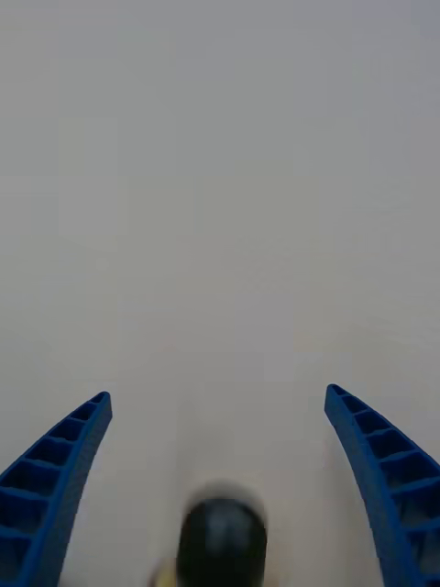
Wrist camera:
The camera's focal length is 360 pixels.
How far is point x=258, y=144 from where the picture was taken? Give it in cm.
About 25.6 cm.
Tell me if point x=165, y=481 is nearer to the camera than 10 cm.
Nope.
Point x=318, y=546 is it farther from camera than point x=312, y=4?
Nope.
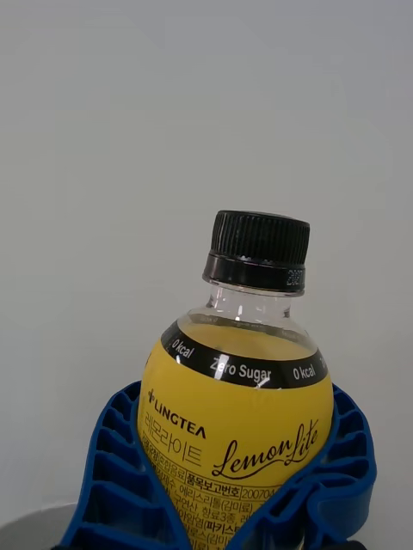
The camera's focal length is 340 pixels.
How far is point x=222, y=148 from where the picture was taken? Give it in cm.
About 28.6 cm.
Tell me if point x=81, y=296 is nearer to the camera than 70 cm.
Yep.
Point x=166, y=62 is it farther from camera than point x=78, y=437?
Nope.
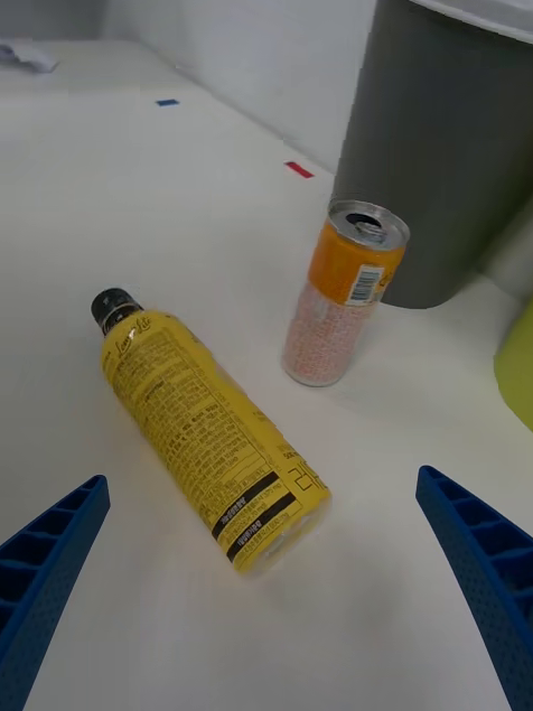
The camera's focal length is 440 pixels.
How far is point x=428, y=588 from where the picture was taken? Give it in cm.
About 26.2 cm.
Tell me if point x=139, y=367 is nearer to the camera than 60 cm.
Yep.
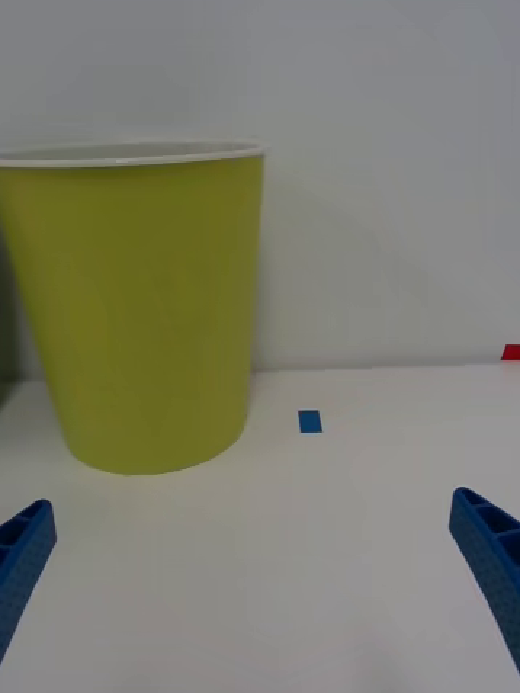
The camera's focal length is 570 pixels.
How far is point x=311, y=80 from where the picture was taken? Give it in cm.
About 48.8 cm.
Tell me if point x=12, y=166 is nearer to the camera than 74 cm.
Yep.
